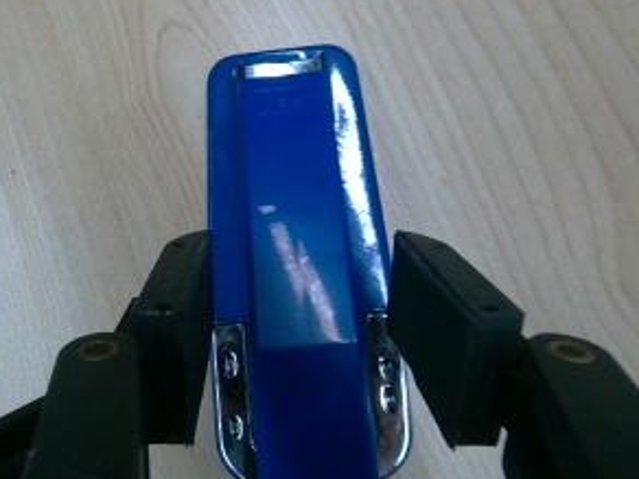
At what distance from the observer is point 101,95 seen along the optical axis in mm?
156

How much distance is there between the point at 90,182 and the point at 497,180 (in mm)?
133

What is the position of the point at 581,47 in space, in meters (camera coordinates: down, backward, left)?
(-0.063, -0.165, -0.084)

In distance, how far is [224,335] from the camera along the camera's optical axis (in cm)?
12.5

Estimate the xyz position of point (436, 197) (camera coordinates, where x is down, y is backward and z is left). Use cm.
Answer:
(-1.3, -15.7, -3.7)

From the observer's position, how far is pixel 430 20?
0.164 metres

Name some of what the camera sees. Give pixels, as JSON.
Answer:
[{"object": "blue stapler", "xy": [296, 248]}]

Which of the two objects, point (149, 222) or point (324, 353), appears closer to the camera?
point (324, 353)

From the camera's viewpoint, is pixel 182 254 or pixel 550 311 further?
pixel 550 311

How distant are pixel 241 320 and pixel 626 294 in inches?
4.64

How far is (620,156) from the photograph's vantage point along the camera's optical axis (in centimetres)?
16.1

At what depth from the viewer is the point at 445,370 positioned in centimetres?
7.9

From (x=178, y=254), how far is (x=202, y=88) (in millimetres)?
89

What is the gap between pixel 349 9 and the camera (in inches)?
6.43

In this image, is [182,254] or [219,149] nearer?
[182,254]

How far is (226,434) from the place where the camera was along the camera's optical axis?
0.124 meters

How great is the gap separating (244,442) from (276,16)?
0.136 m

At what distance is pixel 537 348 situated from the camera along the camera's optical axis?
70 mm
